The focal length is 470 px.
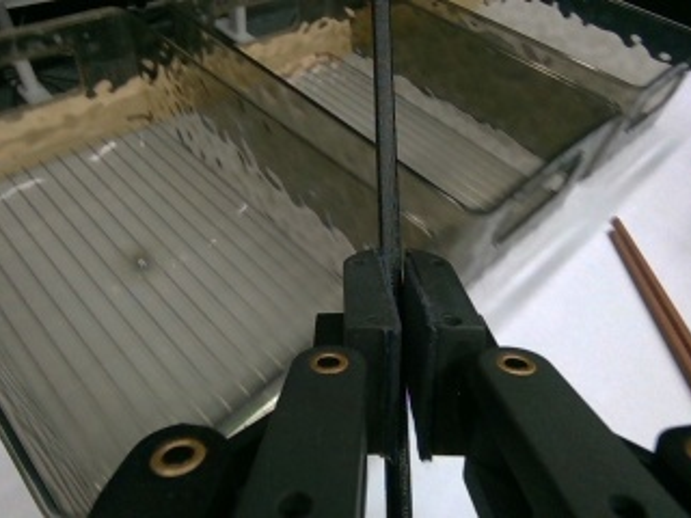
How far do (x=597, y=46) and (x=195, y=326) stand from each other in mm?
430

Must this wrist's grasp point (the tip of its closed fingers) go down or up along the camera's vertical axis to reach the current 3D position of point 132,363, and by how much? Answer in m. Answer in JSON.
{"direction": "down", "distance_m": 0.042}

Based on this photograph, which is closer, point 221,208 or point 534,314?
point 534,314

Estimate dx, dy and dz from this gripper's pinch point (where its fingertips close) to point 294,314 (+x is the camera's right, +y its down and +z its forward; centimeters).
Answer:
(-3.8, 2.2, 13.6)

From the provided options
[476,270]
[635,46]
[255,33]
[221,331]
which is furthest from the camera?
[635,46]

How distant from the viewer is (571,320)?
267 millimetres

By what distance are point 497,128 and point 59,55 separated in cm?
30.0

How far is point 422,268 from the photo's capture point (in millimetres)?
98

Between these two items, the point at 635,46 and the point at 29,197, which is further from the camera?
the point at 635,46

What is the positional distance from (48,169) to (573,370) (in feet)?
1.098

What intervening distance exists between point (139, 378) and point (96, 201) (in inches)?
4.97

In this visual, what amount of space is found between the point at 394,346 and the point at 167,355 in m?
0.180

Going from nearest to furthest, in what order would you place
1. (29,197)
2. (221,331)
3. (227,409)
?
(227,409), (221,331), (29,197)

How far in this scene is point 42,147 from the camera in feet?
0.985

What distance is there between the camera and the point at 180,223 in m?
0.282

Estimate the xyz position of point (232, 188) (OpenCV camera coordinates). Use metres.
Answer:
(-0.073, -0.045, 0.304)

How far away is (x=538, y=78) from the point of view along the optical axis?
1.036 ft

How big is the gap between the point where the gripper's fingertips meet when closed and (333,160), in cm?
11.8

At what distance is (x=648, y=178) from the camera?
36.5 cm

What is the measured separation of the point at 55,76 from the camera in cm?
28.6

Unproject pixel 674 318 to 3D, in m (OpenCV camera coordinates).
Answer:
(0.193, 0.035, 0.270)

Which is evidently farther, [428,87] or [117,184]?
[428,87]

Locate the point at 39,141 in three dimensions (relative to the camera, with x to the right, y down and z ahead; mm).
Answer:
(-194, -75, 298)

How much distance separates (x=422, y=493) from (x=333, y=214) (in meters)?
0.134

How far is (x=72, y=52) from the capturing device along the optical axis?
0.286m

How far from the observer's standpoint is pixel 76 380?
21.6 centimetres

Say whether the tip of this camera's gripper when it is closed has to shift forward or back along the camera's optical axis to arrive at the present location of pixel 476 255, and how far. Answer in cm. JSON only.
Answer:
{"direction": "forward", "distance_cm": 12.5}
